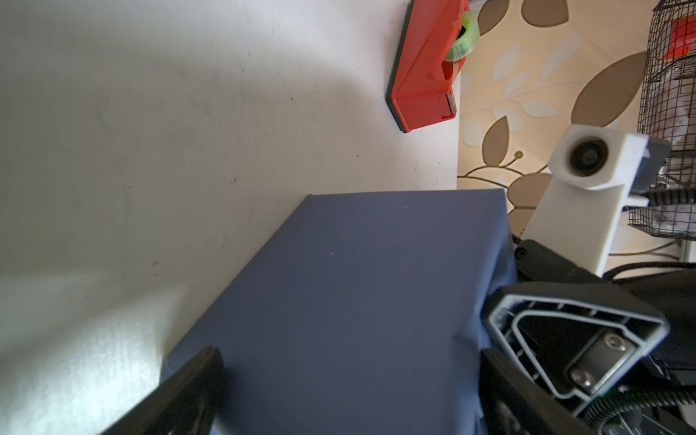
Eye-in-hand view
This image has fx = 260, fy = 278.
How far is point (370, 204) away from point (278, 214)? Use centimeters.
About 6.2 centimetres.
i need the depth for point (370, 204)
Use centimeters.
About 16.4 centimetres.
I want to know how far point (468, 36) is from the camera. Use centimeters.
About 28.6 centimetres.
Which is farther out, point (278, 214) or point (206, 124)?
Point (278, 214).
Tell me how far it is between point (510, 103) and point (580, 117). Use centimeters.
About 13.8 centimetres.
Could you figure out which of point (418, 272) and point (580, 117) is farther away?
Point (580, 117).
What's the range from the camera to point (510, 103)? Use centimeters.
About 60.3 centimetres.
